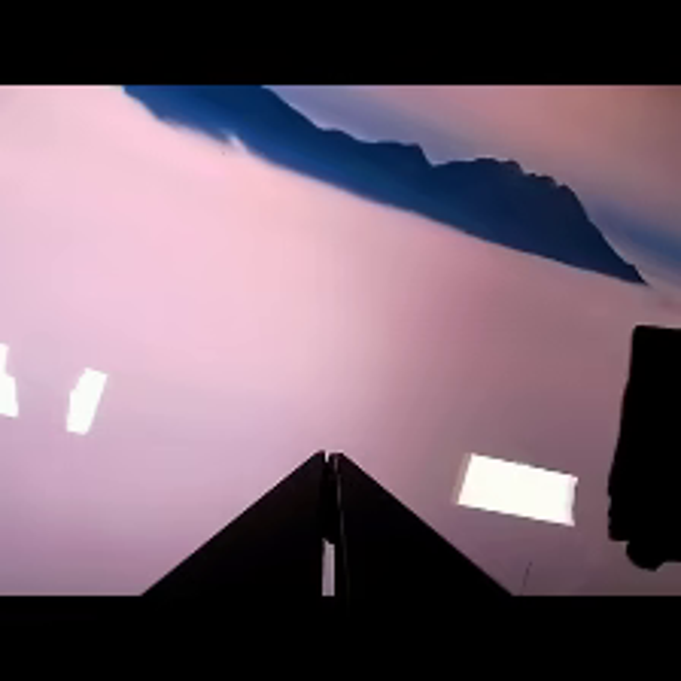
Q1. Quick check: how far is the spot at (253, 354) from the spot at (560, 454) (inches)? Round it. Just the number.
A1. 9

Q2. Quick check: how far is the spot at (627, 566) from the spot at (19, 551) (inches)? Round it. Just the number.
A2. 17

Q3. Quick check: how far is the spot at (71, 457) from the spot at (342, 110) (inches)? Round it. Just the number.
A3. 10

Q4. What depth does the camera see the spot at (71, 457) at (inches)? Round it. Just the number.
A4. 16

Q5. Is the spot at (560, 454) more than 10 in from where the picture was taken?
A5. yes

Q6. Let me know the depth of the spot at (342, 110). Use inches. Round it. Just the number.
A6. 16

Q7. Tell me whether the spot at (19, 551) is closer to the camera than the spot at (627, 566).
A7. yes

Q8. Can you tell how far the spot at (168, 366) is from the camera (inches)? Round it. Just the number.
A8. 16

